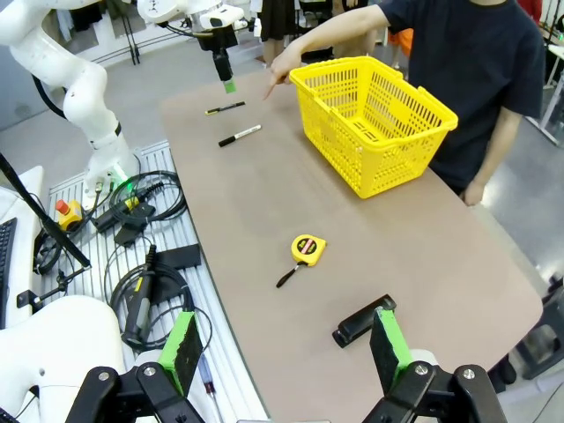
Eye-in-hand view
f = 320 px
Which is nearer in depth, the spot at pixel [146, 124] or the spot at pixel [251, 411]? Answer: The spot at pixel [251, 411] is closer to the camera.
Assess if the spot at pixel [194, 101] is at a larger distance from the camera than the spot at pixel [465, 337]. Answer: Yes.
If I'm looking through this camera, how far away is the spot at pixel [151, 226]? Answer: I'd say 0.871 m.
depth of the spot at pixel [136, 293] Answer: Roughly 0.686 m from the viewpoint.
